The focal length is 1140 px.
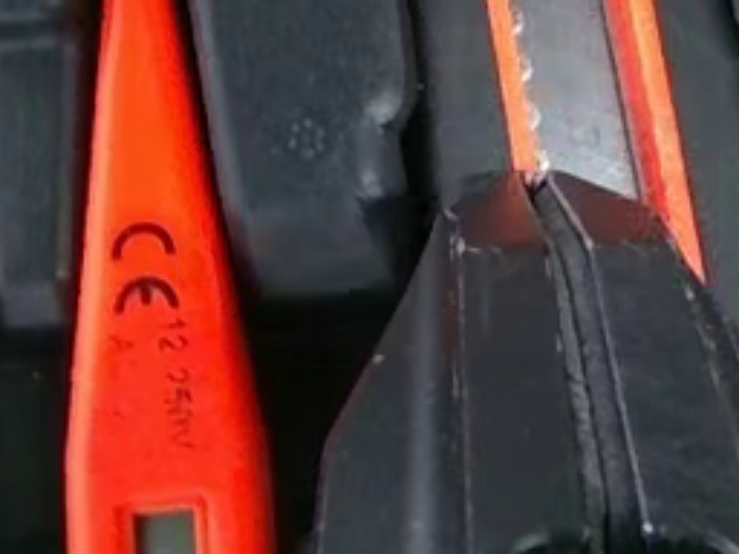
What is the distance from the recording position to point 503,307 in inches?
2.86

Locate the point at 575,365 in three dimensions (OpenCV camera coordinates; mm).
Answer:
(12, 5, 68)

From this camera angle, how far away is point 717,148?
4.05 inches

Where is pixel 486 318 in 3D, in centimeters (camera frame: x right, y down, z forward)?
(0.7, 0.2, 7.1)

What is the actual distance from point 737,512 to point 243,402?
5.0 centimetres

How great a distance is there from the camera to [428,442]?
6.5 centimetres

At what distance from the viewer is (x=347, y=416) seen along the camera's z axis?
72mm

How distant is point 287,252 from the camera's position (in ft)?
0.335

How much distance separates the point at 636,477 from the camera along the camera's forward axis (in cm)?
6.2

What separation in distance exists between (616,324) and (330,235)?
3.6 centimetres

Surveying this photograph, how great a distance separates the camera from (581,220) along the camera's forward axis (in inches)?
3.49

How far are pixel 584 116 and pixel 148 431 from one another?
1.90 inches

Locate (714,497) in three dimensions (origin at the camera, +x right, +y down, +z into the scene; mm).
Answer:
(18, 12, 61)

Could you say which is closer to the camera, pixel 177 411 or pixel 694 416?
pixel 694 416

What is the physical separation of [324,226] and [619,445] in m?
0.044

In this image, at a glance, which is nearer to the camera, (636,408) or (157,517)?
(636,408)

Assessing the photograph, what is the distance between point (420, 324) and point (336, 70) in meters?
0.032

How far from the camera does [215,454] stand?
0.099 meters

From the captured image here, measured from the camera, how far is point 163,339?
0.100m

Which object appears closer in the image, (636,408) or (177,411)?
(636,408)
